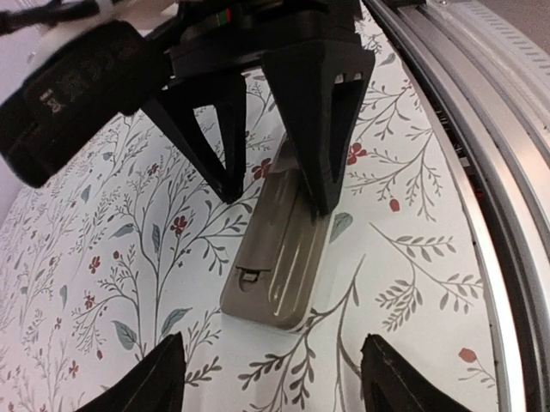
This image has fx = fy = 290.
How far off are the gripper fingertips from the floral cloth near (119, 252)?
A) 5.8 cm B) 10.1 cm C) 17.6 cm D) 3.4 cm
-> C
